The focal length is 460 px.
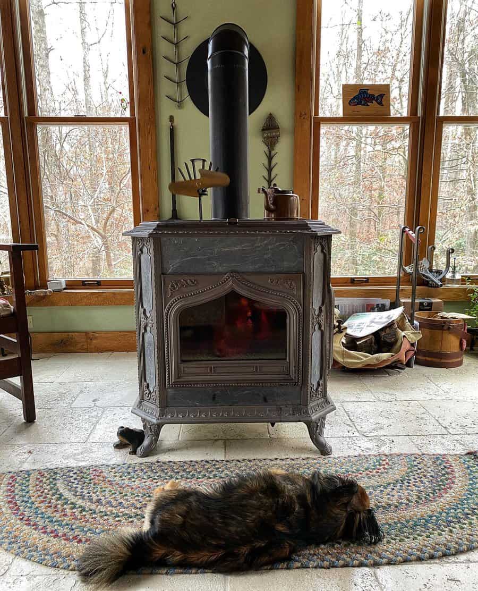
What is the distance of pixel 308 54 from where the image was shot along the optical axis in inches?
125

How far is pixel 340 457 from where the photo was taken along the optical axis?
1.96 metres

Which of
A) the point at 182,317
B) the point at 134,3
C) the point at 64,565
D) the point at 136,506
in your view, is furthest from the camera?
the point at 134,3

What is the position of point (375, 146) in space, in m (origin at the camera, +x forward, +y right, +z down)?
(3.44, 1.01, -1.10)

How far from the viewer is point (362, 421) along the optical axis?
2309mm

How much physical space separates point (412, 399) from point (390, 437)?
1.71 feet

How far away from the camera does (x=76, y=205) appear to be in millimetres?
3441

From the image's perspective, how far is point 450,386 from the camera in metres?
2.79

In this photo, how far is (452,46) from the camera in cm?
333

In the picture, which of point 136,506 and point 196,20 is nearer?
point 136,506

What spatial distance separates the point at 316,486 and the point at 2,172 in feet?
10.2

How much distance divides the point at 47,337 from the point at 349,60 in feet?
9.82

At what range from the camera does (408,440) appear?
82.9 inches

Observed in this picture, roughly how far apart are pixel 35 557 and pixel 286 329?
1.21 m

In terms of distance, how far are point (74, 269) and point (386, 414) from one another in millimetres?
2439

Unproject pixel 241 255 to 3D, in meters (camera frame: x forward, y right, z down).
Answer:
(1.91, 0.01, -0.16)

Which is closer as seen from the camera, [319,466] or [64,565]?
[64,565]

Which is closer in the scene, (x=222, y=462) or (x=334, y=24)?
(x=222, y=462)

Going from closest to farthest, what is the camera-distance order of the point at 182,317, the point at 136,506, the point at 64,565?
1. the point at 64,565
2. the point at 136,506
3. the point at 182,317

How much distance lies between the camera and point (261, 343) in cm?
204

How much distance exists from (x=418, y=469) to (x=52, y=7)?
364 cm

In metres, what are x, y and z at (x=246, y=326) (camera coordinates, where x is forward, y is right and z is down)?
(2.03, 0.03, 0.13)

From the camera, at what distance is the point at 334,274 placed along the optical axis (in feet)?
11.7
